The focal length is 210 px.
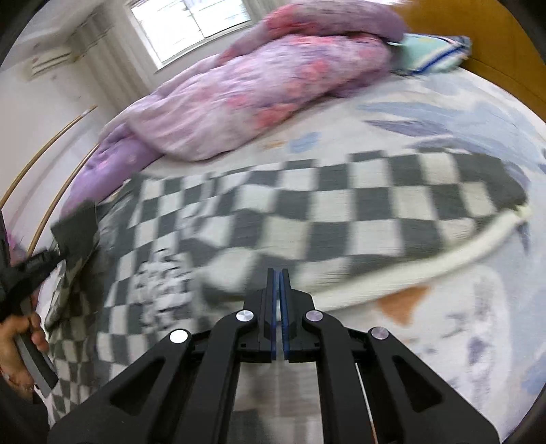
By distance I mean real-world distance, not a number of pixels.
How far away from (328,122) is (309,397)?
0.454 meters

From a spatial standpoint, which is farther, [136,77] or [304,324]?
[136,77]

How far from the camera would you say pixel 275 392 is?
0.492ft

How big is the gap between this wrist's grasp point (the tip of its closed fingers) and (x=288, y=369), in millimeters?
105

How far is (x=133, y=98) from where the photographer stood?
211.1 centimetres

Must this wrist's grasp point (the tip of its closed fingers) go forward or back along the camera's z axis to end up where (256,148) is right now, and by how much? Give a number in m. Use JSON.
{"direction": "forward", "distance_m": 0.294}

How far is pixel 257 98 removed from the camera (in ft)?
1.419

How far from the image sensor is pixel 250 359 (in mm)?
71

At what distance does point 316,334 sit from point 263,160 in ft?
1.162

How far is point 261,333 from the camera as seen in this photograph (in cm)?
7.7

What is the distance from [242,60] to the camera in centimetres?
50.5

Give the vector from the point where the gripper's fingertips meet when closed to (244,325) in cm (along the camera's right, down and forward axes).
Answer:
(-1.2, 0.4, -5.2)

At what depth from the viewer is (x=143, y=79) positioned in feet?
6.506

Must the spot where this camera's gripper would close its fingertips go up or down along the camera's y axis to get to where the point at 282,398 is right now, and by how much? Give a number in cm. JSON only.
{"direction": "down", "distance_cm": 12.4}

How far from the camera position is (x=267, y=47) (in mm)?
473

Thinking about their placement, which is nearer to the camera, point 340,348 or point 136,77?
point 340,348

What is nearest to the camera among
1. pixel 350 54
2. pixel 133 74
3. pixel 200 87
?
pixel 350 54

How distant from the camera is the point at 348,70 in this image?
0.436m

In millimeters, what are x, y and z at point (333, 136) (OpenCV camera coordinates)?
(117, -162, 361)

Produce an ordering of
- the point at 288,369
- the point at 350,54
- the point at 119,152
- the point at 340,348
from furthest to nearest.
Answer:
1. the point at 119,152
2. the point at 350,54
3. the point at 288,369
4. the point at 340,348

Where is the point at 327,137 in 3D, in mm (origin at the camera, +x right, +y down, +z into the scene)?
(104, -161, 365)

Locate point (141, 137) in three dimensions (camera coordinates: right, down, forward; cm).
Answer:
(-45.1, -29.7, 58.9)

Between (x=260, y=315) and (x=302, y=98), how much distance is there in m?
0.522

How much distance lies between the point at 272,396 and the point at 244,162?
15.13 inches

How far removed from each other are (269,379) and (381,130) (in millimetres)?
415

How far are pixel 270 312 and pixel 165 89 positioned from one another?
131.8 cm

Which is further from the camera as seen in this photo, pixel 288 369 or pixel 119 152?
pixel 119 152
